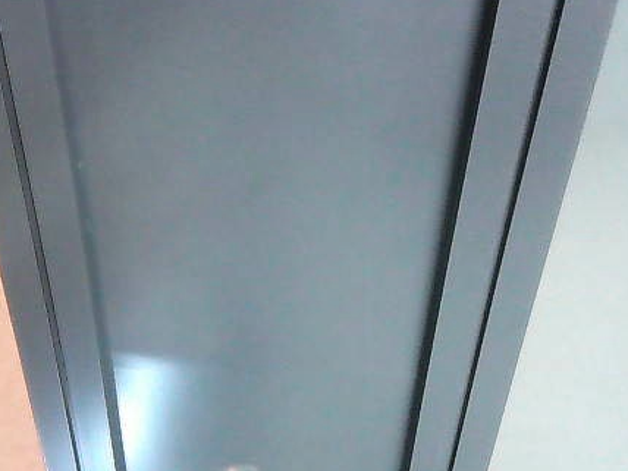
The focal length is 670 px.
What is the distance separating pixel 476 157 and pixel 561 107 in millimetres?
46

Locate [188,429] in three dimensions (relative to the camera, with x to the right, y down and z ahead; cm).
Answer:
(-8.8, 13.6, 46.2)

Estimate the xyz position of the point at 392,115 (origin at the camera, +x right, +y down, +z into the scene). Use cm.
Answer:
(4.0, -6.2, 34.5)

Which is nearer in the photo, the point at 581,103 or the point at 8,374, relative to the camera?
the point at 581,103

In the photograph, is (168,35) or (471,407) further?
(471,407)

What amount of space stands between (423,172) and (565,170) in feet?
0.234

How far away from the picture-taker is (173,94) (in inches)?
13.27

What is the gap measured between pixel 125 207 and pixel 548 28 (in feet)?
0.768

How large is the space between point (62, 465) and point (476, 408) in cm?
29.2

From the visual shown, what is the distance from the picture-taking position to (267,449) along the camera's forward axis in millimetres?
476

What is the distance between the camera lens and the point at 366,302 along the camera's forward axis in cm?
41.0

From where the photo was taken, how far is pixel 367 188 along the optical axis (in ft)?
1.206

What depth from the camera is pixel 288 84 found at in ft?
1.102

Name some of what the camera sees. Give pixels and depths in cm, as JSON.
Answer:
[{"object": "blue-grey metal wall panel", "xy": [283, 182], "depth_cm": 36.5}]

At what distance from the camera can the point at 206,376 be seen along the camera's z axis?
0.439 meters

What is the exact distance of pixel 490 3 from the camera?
1.033 feet

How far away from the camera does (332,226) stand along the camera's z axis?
381 mm

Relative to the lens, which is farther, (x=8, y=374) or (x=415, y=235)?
(x=8, y=374)
